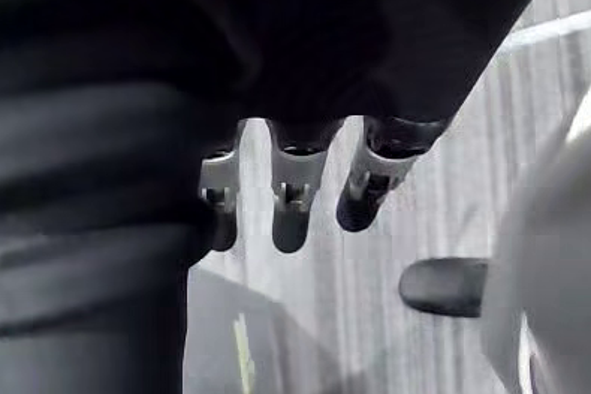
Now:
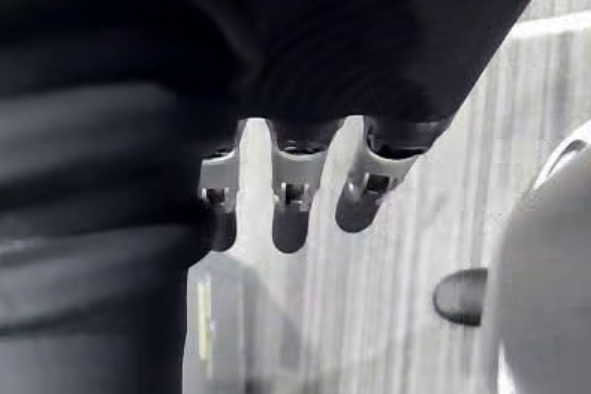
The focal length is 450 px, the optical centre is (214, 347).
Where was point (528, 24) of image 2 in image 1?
[534, 28]
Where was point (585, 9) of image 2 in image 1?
[589, 8]
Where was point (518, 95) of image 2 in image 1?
[534, 97]
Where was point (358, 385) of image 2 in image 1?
out of view
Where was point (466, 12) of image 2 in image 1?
on the gripper
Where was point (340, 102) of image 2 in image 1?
on the gripper
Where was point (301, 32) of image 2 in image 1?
on the gripper
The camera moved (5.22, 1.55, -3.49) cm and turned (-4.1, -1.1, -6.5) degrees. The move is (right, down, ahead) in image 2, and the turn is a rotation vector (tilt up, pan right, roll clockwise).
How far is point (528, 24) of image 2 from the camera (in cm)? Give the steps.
In image 1: (534, 28)
Lens distortion: small
Without the rotation = (534, 28) rotated by (4.1, 1.1, 6.5) degrees = (603, 14)
Parallax in x = 603 − 528 = 75 px
Pixels from centre = 603 − 214 = 389 px
Depth = (focal length × move right − pixels from centre × move ahead) / parallax = (450 × 5.22 − 389 × (-3.49)) / 75 = (2349 − (-1357.61)) / 75 = 3706.61 / 75 = 49.4 cm
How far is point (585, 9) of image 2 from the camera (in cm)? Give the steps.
In image 1: (589, 8)
Lens distortion: too large to triangulate
Depth by eye ≈ 47.1 cm
